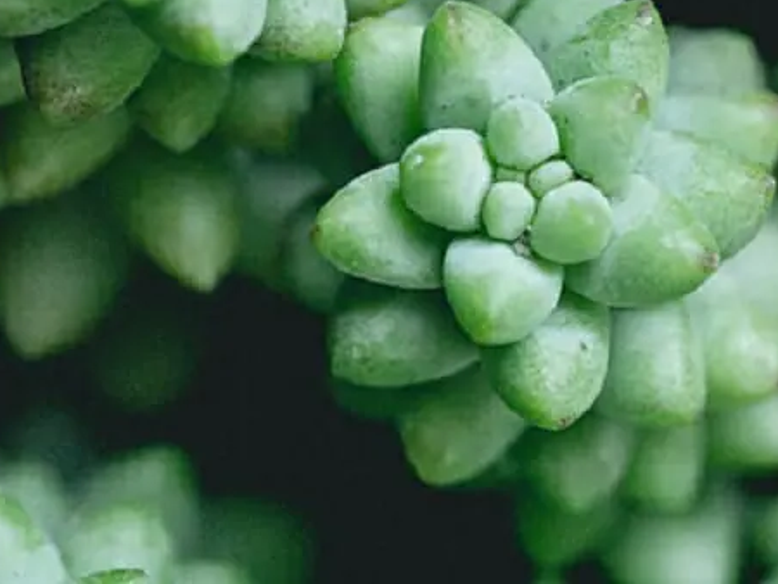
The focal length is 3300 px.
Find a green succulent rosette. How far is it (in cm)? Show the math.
Position in the image: (573, 239)
Opposite edges: (433, 11), (739, 467)
Apparent span = √((739 - 433)² + (467 - 11)²) = 549 px
Physical span ≈ 4.0 cm
Distance from the camera = focal length × physical span / apparent span = 3300 × 4.0 / 549 = 24.0 cm
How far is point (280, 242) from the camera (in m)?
0.250
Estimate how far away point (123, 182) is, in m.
0.246
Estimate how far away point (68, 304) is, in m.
0.247
